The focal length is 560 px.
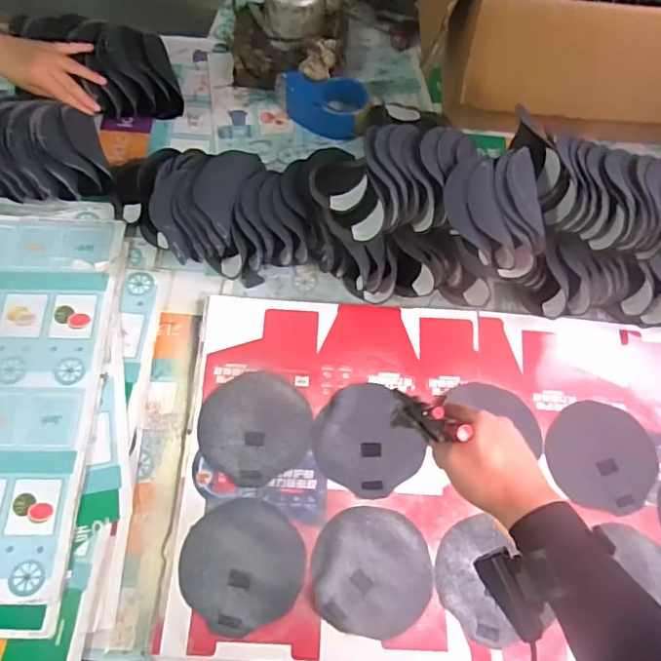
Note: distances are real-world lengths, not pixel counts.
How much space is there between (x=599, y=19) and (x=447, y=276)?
1.328 ft

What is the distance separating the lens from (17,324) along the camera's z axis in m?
0.81

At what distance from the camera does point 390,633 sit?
669mm

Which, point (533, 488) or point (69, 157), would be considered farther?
point (69, 157)

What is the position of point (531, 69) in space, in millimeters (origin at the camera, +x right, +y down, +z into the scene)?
(291, -377, 816)

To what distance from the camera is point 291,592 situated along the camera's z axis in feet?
2.22

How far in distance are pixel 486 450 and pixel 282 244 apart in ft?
1.48

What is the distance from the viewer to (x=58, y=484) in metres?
0.72

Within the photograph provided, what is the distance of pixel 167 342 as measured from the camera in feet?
2.66

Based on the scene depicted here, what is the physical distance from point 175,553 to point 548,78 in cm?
83.1

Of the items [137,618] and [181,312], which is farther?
[181,312]

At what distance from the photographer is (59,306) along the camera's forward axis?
32.13 inches

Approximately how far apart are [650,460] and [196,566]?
0.62 meters

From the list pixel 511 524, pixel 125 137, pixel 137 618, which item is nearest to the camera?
pixel 511 524

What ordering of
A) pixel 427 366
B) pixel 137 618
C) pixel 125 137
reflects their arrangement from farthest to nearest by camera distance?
1. pixel 125 137
2. pixel 427 366
3. pixel 137 618

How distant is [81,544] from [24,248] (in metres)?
0.42

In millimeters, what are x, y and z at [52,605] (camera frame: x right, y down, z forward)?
(-329, 326, 667)

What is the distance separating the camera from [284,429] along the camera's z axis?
0.76 meters

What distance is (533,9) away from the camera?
762 millimetres

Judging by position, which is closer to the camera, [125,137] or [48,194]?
[48,194]

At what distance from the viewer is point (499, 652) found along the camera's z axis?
2.170ft

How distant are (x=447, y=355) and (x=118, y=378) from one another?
1.522 feet

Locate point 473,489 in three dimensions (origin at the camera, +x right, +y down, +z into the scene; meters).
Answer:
(0.121, 0.135, 0.479)
